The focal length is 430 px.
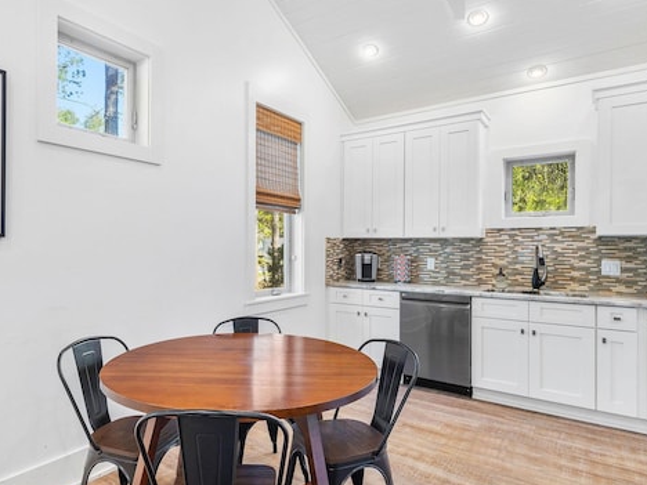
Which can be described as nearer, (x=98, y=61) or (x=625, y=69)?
(x=98, y=61)

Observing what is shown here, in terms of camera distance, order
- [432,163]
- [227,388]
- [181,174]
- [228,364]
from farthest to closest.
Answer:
1. [432,163]
2. [181,174]
3. [228,364]
4. [227,388]

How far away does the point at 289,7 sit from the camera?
3.75m

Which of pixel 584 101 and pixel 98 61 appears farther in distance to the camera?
pixel 584 101

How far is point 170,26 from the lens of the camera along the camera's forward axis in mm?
2747

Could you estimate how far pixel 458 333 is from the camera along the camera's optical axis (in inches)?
151

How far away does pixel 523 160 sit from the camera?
421cm

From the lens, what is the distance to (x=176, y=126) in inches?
110

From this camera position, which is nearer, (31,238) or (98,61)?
(31,238)

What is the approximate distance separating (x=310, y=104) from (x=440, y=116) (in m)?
1.24

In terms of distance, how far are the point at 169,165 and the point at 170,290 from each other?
2.73 feet

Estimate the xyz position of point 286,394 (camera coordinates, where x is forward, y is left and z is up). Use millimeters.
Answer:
(1491, 133, -530)

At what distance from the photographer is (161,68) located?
267cm

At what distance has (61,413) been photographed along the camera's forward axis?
7.06ft

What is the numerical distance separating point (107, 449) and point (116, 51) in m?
2.19

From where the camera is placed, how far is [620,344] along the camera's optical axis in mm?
3295

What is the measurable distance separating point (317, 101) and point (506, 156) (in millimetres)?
1885

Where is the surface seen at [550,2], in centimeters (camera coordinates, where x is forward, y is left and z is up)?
(336, -166, 178)

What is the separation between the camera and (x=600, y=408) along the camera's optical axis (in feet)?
11.0

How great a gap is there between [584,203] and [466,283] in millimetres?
1199

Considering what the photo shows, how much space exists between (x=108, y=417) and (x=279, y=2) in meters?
3.48

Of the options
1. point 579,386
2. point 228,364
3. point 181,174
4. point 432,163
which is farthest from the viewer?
point 432,163

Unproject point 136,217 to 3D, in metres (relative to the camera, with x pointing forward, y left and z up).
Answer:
(2.52, 1.15, 0.15)
